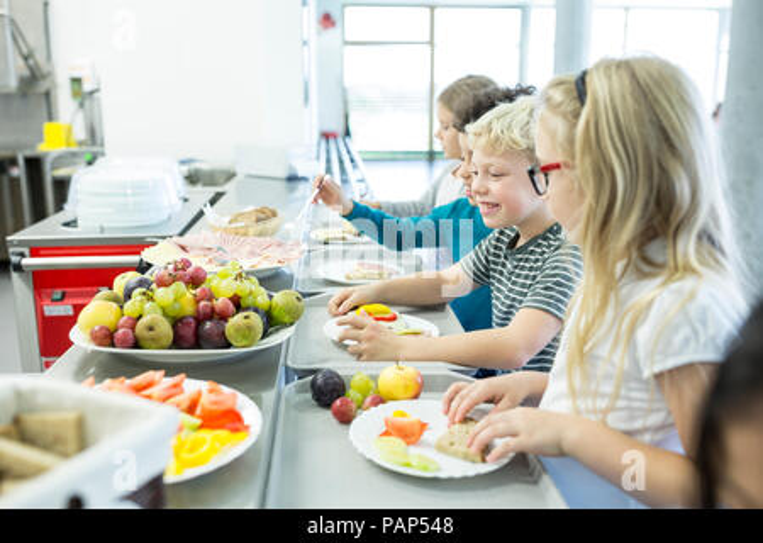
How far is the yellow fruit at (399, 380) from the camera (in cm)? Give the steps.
Endpoints: (377, 382), (423, 382)
Physical size ~ 9.1 cm
Apparent size = 423 - 377 = 46 px
Focal length ~ 680 px
Depth = focal length * physical size / apparent size = 680 * 9.1 / 46 = 134.5 cm
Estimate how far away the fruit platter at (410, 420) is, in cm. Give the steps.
Endpoints: (311, 378), (511, 460)
Physical size ~ 37.9 cm
Apparent size = sqrt((511 - 311)**2 + (460 - 378)**2) = 216 px
Depth = focal length * physical size / apparent size = 680 * 37.9 / 216 = 119.3 cm
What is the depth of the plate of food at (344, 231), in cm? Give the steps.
Endpoints: (311, 239), (369, 237)
Physical size ~ 24.7 cm
Apparent size = sqrt((369 - 311)**2 + (239 - 237)**2) = 58 px
Depth = focal length * physical size / apparent size = 680 * 24.7 / 58 = 289.6 cm
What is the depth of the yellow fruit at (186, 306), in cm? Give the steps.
Endpoints: (187, 293), (187, 316)
Physical size ~ 4.9 cm
Apparent size = 316 - 293 = 23 px
Depth = focal length * physical size / apparent size = 680 * 4.9 / 23 = 144.9 cm
